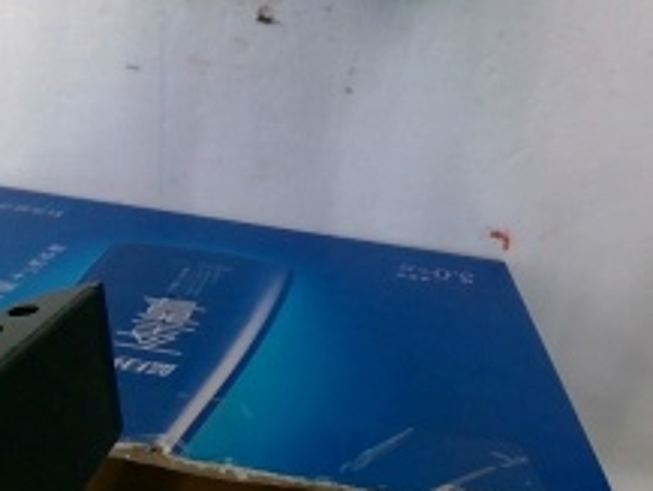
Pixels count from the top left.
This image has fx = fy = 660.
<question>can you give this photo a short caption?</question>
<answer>a printed blue box sits against a pale, marked surface, with a dark part poking in at the left.</answer>
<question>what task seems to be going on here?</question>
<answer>it's not clear, but the camera seems to be close to a box, maybe to reach for it or something in it.</answer>
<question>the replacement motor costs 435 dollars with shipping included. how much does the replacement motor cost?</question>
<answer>435 dollars</answer>
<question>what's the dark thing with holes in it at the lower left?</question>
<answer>probably part of the gripper</answer>
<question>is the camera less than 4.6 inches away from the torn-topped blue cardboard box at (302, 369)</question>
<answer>no</answer>
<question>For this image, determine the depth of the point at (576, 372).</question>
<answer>12.2 inches</answer>
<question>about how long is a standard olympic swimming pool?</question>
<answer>50 metres</answer>
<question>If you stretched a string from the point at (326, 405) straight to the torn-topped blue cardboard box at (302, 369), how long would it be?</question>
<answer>0.7 inches</answer>
